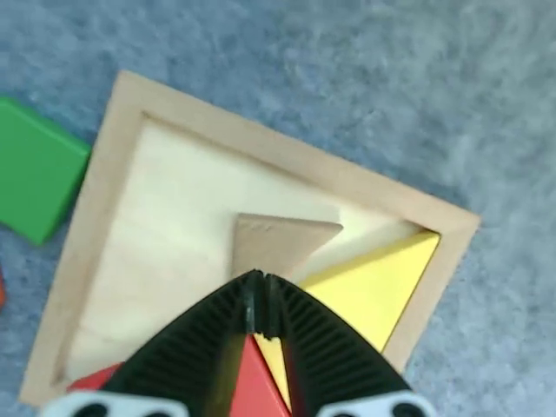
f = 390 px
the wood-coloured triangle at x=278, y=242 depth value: 0.130 m
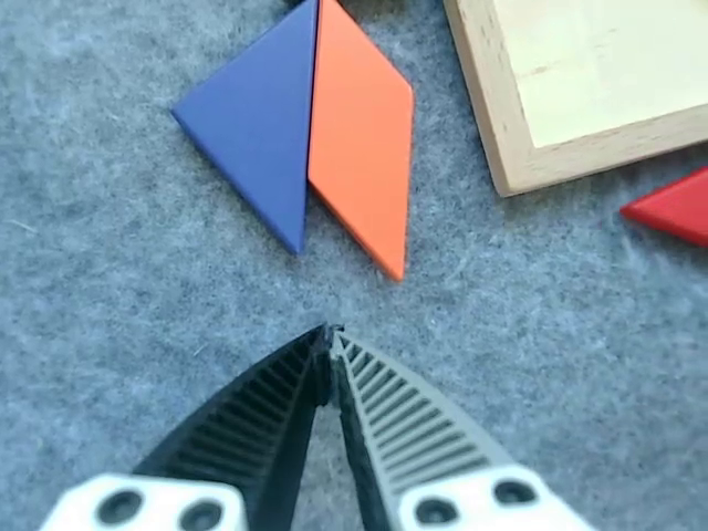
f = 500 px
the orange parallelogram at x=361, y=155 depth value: 0.121 m
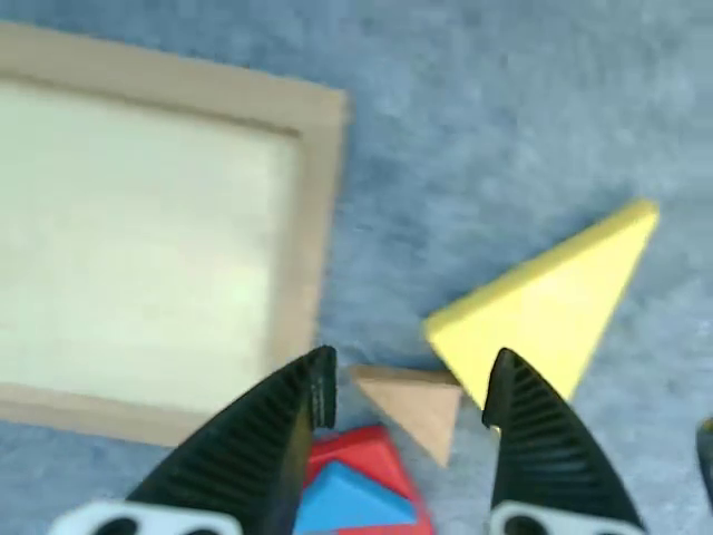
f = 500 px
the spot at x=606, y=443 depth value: 0.173 m
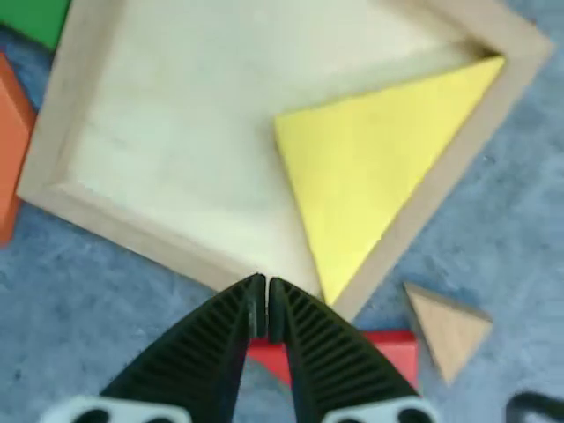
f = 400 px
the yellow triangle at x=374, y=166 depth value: 0.124 m
